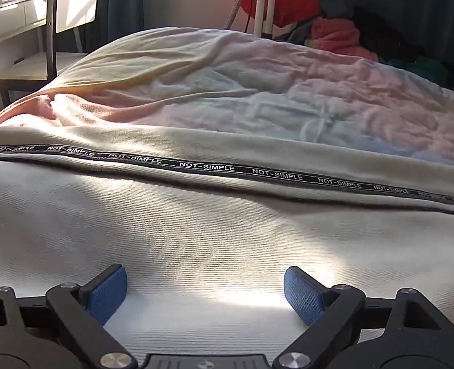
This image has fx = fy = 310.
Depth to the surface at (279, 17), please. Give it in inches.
47.3 inches
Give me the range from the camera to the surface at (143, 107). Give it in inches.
12.8 inches
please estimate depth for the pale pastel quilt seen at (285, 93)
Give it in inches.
16.9 inches
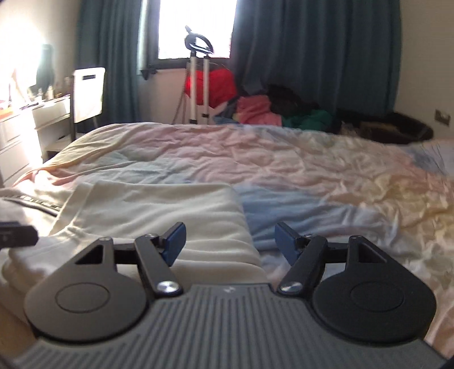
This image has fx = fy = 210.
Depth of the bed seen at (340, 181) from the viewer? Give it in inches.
16.8 inches
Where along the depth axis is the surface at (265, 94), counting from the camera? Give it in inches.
57.5 inches
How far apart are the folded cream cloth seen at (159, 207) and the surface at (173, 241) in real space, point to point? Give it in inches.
6.2 inches
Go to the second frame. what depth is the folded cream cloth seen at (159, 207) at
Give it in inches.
10.1 inches
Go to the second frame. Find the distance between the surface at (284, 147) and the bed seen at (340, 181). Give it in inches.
7.4 inches
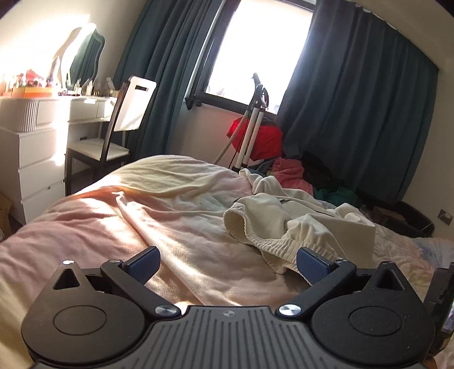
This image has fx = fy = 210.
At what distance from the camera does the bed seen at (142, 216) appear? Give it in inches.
14.1 inches
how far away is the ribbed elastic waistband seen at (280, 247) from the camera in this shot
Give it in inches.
13.4 inches
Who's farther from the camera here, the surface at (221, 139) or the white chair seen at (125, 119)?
The surface at (221, 139)
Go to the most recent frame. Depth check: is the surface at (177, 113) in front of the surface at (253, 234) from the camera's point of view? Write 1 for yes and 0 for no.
0
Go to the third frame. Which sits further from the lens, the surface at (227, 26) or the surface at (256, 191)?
The surface at (227, 26)
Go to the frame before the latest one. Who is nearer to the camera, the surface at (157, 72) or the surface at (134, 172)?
The surface at (134, 172)
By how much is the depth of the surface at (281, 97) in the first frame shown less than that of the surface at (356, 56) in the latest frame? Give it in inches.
35.4 inches
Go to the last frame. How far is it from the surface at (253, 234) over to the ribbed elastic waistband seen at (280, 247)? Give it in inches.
2.6 inches
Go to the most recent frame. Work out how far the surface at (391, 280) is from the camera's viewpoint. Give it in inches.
2.7 inches
